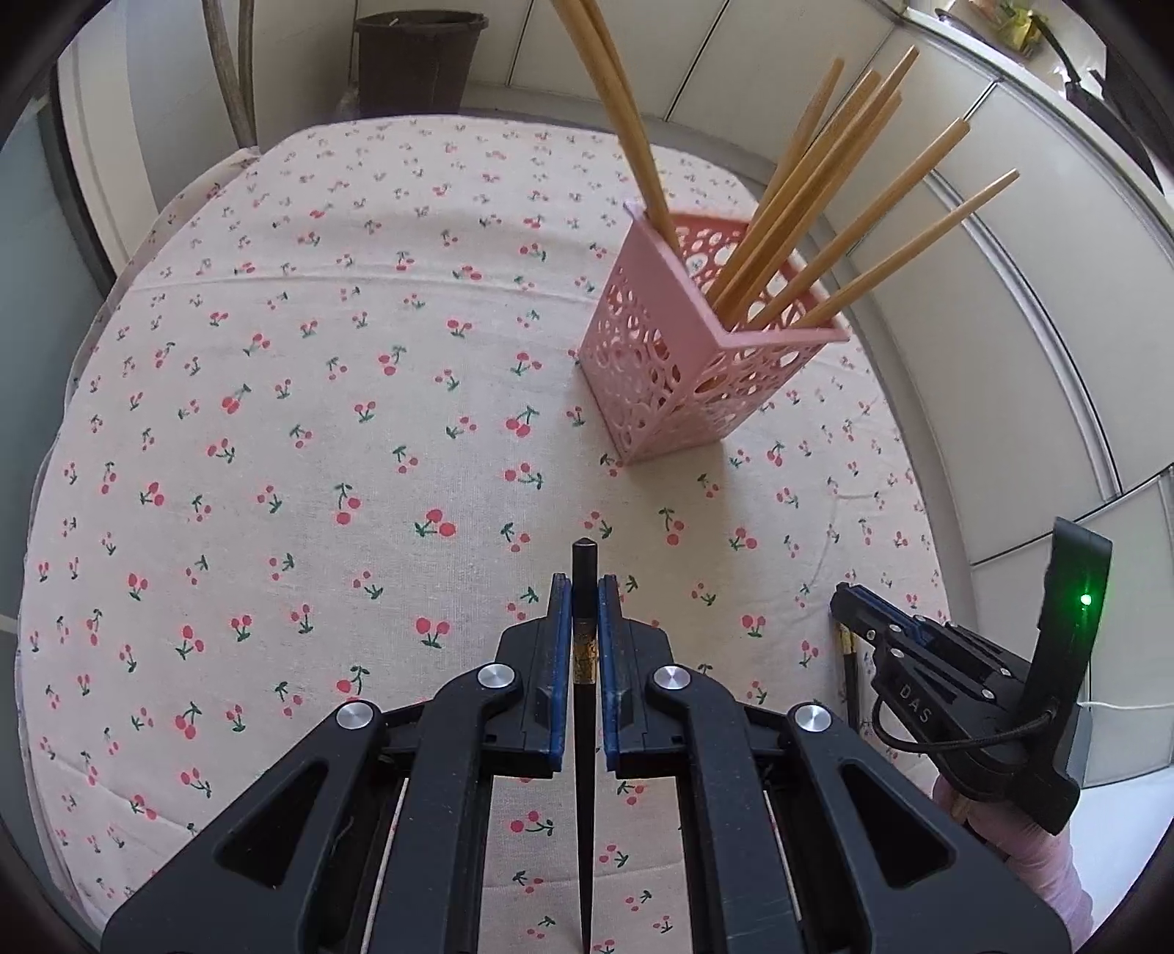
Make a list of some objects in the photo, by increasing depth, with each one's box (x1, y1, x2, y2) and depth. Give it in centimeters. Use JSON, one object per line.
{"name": "wooden chopstick", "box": [730, 92, 902, 330], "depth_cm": 13.8}
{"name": "wooden chopstick", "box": [789, 170, 1019, 329], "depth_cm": 14.6}
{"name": "wooden chopstick", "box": [751, 119, 970, 329], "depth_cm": 14.7}
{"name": "wooden chopstick", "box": [706, 71, 881, 307], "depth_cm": 15.0}
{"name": "wooden chopstick", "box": [712, 47, 919, 316], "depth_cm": 17.0}
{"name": "pink plastic basket", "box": [579, 204, 850, 462], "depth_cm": 17.1}

